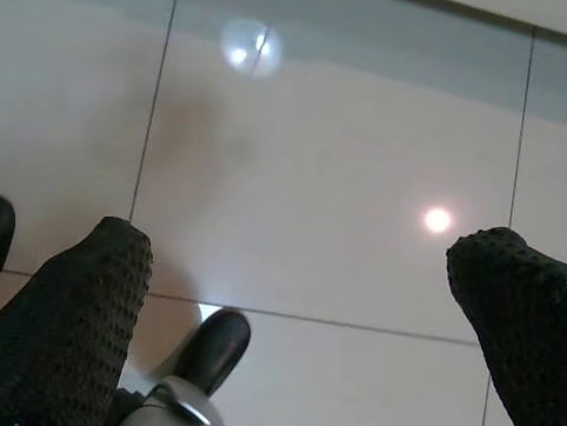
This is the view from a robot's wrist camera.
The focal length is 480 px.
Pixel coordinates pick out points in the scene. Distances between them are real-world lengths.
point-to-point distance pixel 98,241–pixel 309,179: 60.0 cm.
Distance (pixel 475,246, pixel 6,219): 61.4 cm.
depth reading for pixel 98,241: 8.8 cm.
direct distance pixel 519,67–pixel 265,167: 45.6 cm.
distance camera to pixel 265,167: 66.9 cm.
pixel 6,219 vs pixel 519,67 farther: Pixel 519,67.
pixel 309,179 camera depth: 68.2 cm.
